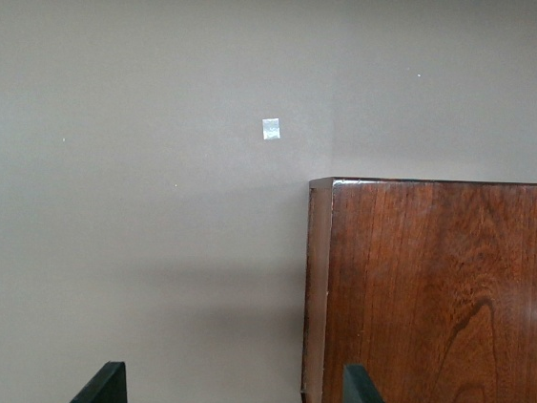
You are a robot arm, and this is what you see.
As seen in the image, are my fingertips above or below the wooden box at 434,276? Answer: below
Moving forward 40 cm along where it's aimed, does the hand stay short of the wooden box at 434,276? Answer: nope
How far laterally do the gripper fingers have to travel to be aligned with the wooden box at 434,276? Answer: right by 183 mm
